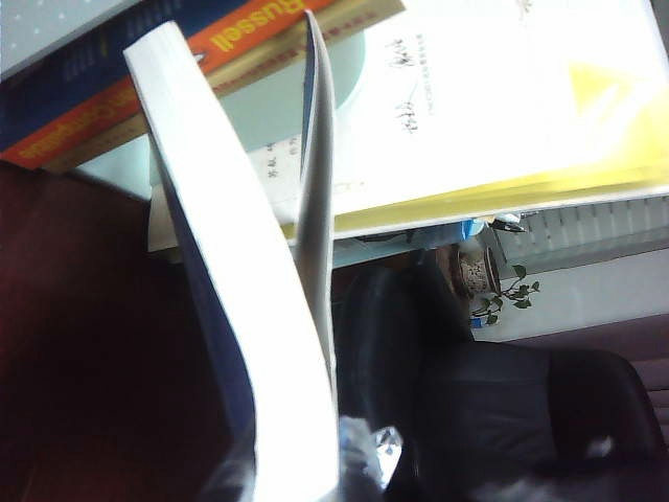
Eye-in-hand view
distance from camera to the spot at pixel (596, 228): 171.1 cm
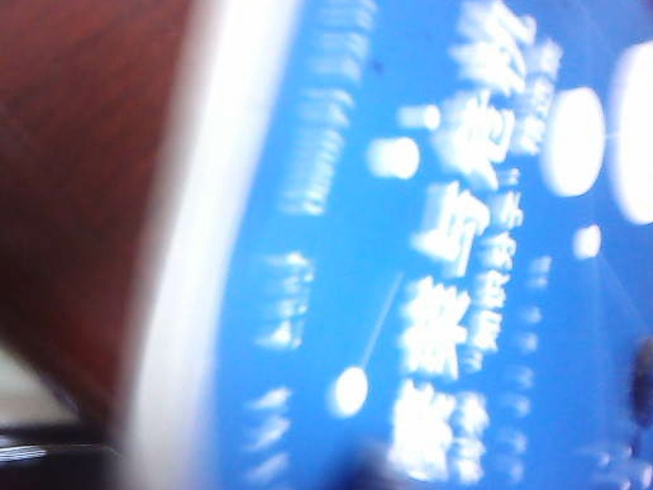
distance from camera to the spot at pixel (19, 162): 9.3 cm
